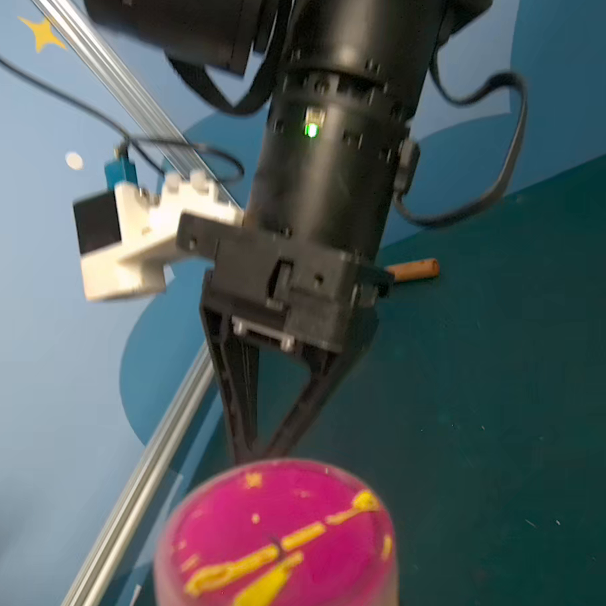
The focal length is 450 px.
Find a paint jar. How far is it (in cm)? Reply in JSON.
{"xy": [277, 577], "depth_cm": 6.5}
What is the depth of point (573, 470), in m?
0.33
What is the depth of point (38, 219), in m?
0.57
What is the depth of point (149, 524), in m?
0.56
